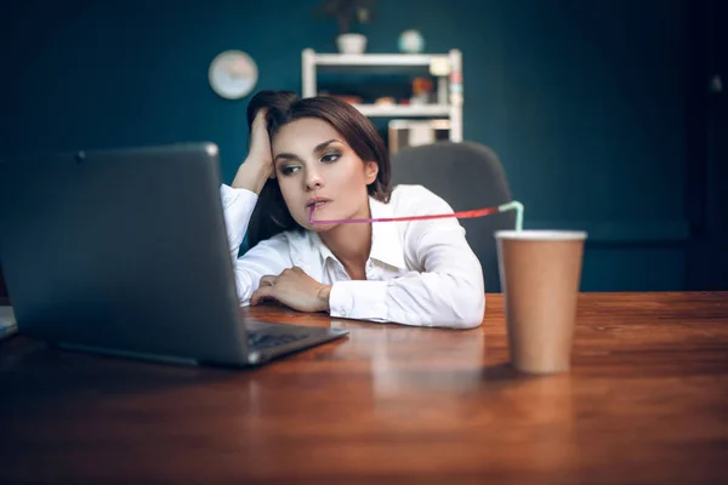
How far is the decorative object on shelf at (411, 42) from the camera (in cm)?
368.9
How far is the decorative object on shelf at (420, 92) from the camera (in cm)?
364.1
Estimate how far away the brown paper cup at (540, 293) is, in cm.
60.4
